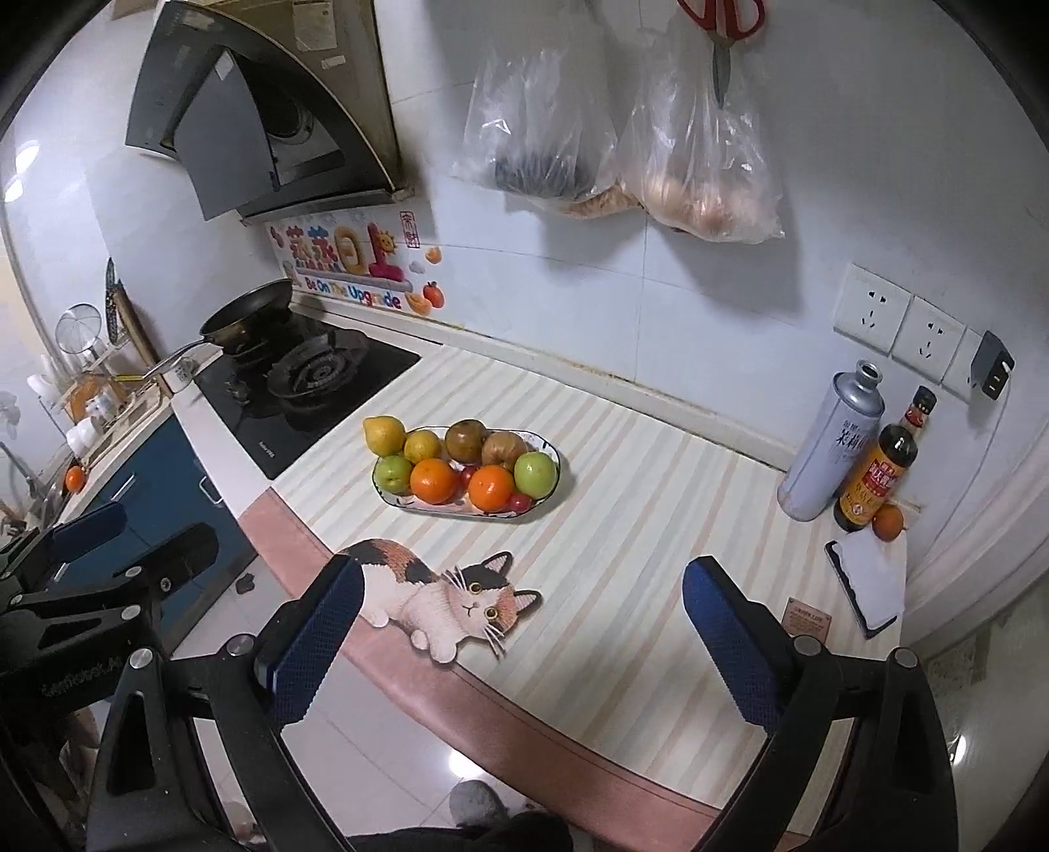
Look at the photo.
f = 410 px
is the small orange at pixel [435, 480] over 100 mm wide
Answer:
No
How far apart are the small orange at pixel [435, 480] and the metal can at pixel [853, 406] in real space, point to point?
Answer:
536 mm
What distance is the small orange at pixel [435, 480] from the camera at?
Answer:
535 mm
